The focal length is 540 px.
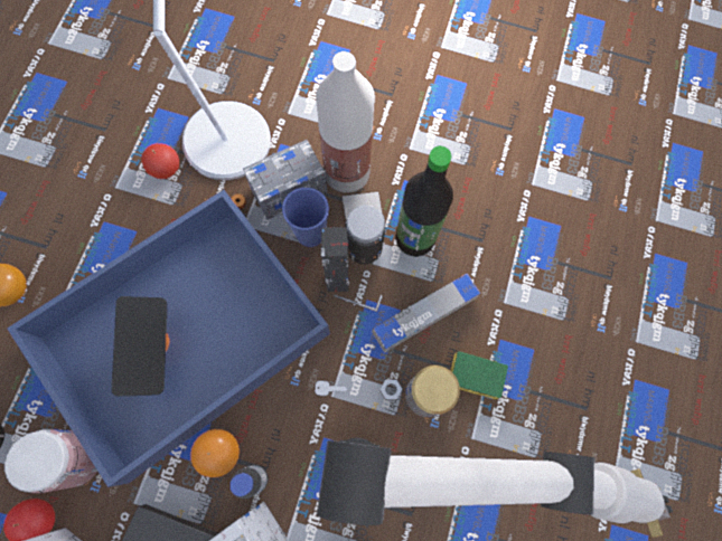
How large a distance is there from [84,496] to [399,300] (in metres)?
0.602

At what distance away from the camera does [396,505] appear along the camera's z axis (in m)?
0.491

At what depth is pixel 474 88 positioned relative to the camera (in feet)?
3.605

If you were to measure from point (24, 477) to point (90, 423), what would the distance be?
125mm

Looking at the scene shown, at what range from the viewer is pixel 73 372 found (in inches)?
35.97

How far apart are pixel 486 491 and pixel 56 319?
753 millimetres

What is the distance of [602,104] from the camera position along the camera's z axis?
1.093m

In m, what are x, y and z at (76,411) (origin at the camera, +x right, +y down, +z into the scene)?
(-0.444, 0.222, 0.852)

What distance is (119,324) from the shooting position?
853mm

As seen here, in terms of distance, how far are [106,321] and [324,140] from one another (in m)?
0.485

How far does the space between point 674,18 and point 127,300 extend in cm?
124.8

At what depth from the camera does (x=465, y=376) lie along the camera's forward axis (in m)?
0.892

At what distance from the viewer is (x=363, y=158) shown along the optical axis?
923 millimetres

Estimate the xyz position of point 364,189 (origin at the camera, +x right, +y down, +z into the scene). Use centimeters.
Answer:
(0.7, -15.4, 102.7)

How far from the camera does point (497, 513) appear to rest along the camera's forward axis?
2.802 feet

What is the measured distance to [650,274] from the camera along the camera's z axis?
983 millimetres

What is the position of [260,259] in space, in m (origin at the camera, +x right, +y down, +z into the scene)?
(-0.181, -0.019, 0.978)
